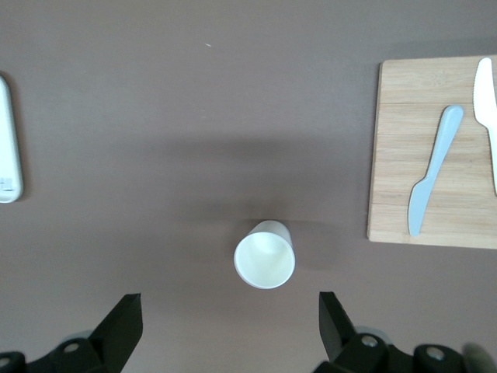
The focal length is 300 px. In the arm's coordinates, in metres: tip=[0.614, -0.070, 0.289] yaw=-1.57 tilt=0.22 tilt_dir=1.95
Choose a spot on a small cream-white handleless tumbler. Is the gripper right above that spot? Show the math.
Small cream-white handleless tumbler: pixel (265, 256)
Where the gripper would land: (280, 190)
Offset right in the picture ≈ -0.019 m
Offset up in the picture ≈ -0.097 m
Picture right, in the arm's axes = (cos(yaw), sin(yaw)) = (cos(-1.57), sin(-1.57)) = (0.001, -1.000)
Picture up, in the arm's axes = (-sin(yaw), cos(yaw)) = (1.000, 0.001)
Move = offset right * picture right + offset up * picture up = -0.019 * (0.001, -1.000) + (-0.097) * (1.000, 0.001) = (-0.097, 0.019) m
Goal = tip + move = (0.614, -0.070) + (-0.097, 0.019) = (0.517, -0.051) m
Length of the move = sqrt((-0.097)^2 + 0.019^2) = 0.099 m
Lined up (within 0.02 m)? 0.099 >= 0.02, so no
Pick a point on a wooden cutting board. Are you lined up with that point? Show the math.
Wooden cutting board: pixel (416, 88)
Where the gripper would land: (280, 190)
Offset right in the picture ≈ 0.169 m
Offset up in the picture ≈ 0.137 m
Picture right, in the arm's axes = (cos(yaw), sin(yaw)) = (cos(-1.57), sin(-1.57)) = (0.001, -1.000)
Picture up, in the arm's axes = (-sin(yaw), cos(yaw)) = (1.000, 0.001)
Move = offset right * picture right + offset up * picture up = 0.169 * (0.001, -1.000) + 0.137 * (1.000, 0.001) = (0.137, -0.169) m
Goal = tip + move = (0.614, -0.070) + (0.137, -0.169) = (0.751, -0.239) m
Length of the move = sqrt(0.137^2 + (-0.169)^2) = 0.218 m
Lined up (within 0.02 m)? 0.218 >= 0.02, so no
